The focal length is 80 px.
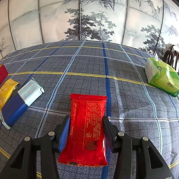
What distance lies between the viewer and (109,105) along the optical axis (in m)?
0.142

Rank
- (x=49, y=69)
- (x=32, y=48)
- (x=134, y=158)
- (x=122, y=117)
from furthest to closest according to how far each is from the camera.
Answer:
(x=32, y=48) > (x=49, y=69) > (x=122, y=117) > (x=134, y=158)

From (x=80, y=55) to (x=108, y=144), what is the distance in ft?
0.898

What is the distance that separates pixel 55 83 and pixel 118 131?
0.159 m

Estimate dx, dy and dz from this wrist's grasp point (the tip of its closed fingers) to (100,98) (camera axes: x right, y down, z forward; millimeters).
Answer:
(20, -31, 3)

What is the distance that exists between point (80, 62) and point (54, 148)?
0.231 metres

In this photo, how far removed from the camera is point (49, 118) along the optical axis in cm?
12.0

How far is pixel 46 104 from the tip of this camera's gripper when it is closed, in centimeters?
7.7

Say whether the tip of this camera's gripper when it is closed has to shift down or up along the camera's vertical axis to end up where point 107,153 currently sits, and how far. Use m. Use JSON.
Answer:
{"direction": "down", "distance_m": 0.039}

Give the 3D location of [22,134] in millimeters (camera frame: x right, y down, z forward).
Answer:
(-111, 73, 92)

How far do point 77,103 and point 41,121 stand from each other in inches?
2.67

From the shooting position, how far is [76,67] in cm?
22.5

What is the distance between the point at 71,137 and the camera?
0.089 m

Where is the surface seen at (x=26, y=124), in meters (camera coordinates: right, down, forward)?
(-0.109, 0.058, 0.106)

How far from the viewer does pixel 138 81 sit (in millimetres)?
198

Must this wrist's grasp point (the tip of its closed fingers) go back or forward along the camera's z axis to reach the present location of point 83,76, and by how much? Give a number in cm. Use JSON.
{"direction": "forward", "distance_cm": 6.9}

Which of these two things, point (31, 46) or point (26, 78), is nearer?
point (26, 78)

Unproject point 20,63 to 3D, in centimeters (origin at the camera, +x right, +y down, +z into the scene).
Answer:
(-29.2, -11.7, 26.2)

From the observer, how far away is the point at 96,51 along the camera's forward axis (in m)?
0.314

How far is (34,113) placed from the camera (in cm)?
12.4

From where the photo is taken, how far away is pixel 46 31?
74.2 centimetres

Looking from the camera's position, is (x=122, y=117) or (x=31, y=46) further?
(x=31, y=46)

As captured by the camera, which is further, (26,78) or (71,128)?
(26,78)

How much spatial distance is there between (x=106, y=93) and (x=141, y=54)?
1.279ft

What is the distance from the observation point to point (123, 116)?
0.417 ft

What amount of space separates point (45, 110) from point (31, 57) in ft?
1.013

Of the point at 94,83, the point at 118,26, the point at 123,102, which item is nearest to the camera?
the point at 123,102
